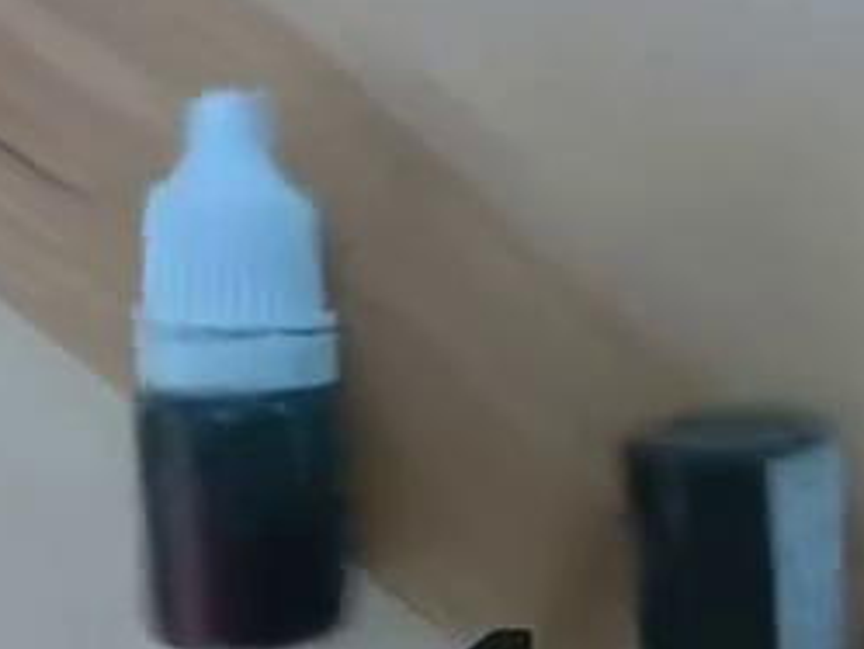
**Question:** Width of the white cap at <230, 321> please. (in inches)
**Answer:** approximately 0.6 inches

